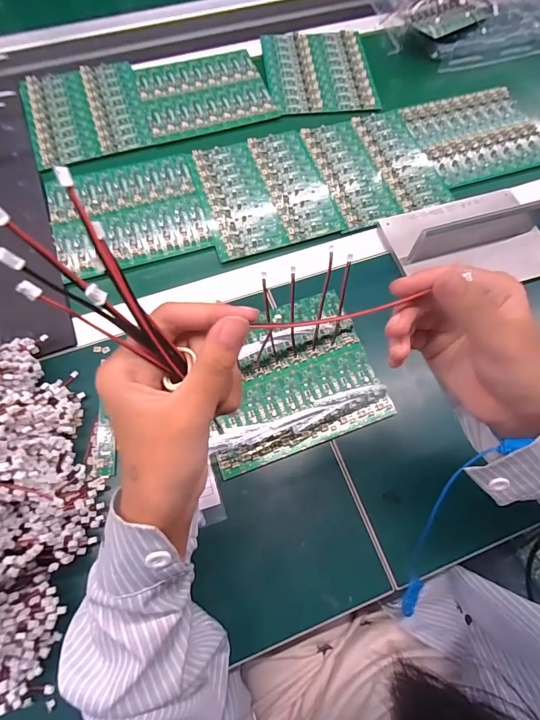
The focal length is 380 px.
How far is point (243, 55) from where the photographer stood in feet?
2.059

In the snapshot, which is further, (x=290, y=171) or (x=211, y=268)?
(x=290, y=171)

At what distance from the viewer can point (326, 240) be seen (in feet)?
1.652

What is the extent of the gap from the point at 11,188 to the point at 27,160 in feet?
0.169

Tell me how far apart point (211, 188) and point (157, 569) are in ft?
1.571

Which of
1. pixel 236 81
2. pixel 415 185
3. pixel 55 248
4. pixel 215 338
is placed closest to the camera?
pixel 215 338

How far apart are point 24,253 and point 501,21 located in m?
0.861

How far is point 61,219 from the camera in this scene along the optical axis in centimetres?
50.3

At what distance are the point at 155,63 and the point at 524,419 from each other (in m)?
0.740

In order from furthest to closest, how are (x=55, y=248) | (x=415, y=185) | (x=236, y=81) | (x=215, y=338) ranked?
(x=236, y=81), (x=415, y=185), (x=55, y=248), (x=215, y=338)

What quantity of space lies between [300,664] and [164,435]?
1.301ft

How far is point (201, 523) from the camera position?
1.233 ft

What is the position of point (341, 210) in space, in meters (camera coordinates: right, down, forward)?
(0.097, -0.204, 0.519)

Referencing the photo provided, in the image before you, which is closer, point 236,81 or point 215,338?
point 215,338

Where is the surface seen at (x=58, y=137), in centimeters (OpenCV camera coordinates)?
(-30.8, -32.4, 55.5)

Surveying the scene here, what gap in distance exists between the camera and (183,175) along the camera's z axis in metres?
0.534

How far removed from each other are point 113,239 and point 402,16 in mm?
596

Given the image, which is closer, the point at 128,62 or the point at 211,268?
the point at 211,268

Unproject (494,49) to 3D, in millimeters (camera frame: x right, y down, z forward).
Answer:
(367, -508, 622)

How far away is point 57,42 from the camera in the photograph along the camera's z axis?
2.003 feet

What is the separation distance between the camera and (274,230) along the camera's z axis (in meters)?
0.505

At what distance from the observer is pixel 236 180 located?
534 millimetres

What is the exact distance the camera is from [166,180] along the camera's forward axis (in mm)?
531
